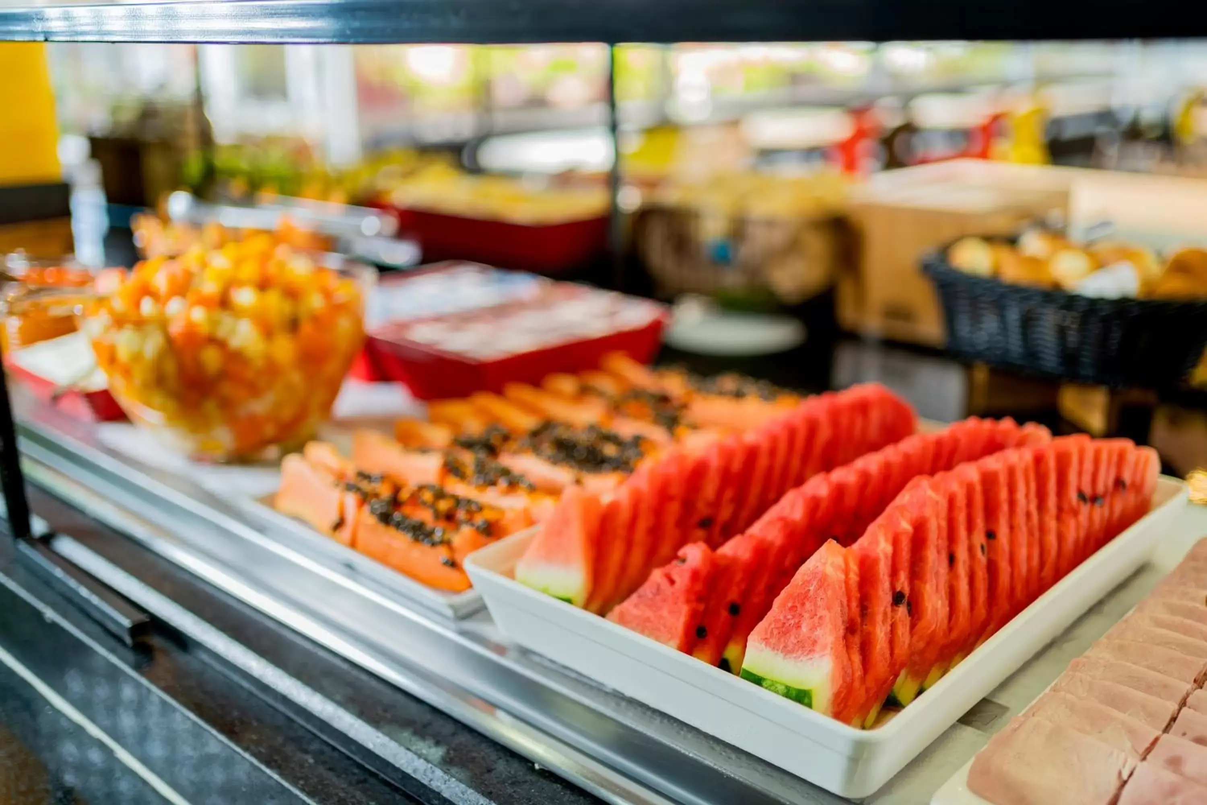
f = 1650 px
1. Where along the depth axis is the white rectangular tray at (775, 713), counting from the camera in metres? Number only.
1.00
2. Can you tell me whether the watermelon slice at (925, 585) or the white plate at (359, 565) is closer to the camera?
watermelon slice
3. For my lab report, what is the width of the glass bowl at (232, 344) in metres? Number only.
0.24
